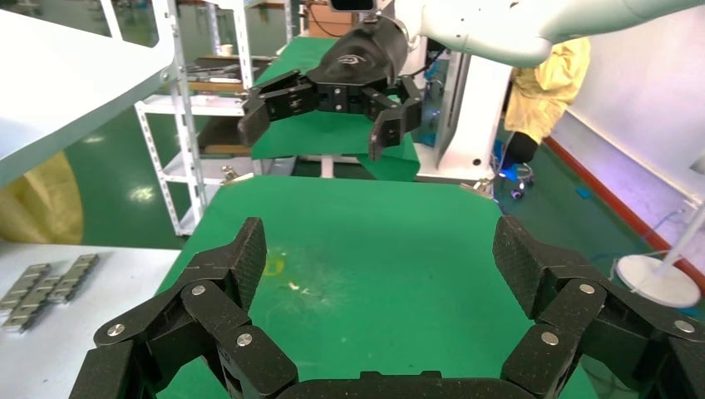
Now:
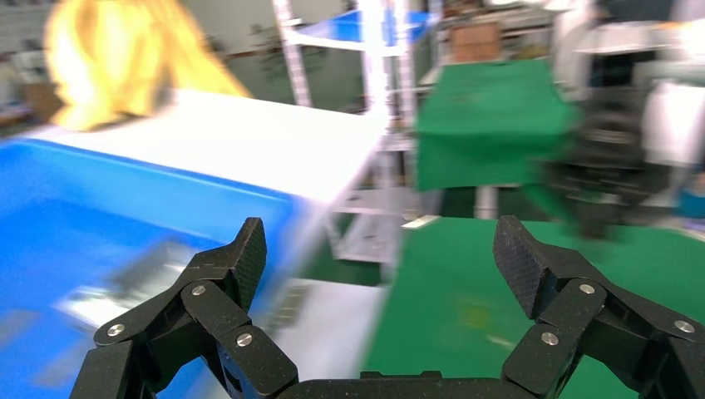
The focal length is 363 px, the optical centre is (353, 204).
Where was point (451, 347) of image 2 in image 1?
hidden
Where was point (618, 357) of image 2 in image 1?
on the gripper
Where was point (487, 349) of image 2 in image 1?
[274, 295]
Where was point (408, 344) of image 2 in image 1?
hidden
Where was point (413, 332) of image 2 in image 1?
hidden
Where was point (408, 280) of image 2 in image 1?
[207, 236]
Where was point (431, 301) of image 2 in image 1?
hidden
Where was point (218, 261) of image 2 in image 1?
on the gripper
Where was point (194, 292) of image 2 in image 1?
on the gripper
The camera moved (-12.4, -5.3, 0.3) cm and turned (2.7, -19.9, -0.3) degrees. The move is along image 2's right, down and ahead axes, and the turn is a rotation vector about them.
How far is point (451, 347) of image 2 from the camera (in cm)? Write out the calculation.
In image 1: hidden, so can't triangulate
Depth by eye ≈ 52.2 cm
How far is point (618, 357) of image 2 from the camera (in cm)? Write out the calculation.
In image 1: it moves with the camera, so can't triangulate
Depth by eye ≈ 9.9 cm
